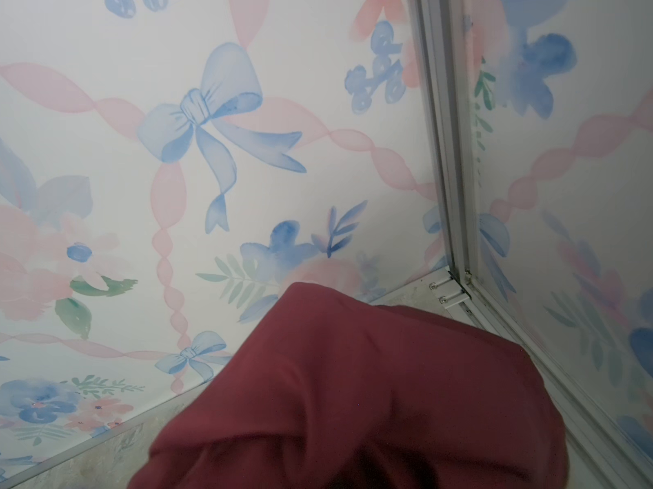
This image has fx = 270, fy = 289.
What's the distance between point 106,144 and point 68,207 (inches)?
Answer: That's roughly 3.7 inches.
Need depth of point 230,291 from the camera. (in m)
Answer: 0.430 metres, roughly.
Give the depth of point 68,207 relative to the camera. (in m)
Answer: Looks like 0.290 metres.
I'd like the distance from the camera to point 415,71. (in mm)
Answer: Approximately 317 millimetres.
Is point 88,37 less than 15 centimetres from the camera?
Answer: No.
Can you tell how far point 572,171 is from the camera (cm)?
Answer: Estimated at 24.7 centimetres.
